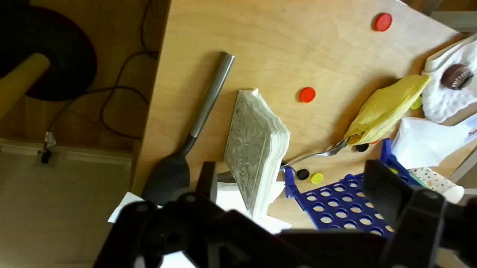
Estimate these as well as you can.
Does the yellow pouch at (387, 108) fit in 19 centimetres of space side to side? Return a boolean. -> True
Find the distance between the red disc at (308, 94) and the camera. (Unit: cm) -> 54.3 centimetres.
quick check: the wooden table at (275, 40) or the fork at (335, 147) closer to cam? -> The wooden table.
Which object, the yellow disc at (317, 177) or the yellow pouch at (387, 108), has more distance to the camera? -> The yellow disc.
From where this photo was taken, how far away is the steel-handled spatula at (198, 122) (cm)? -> 49.6 centimetres.
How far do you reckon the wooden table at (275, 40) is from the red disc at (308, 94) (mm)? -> 132 millimetres.
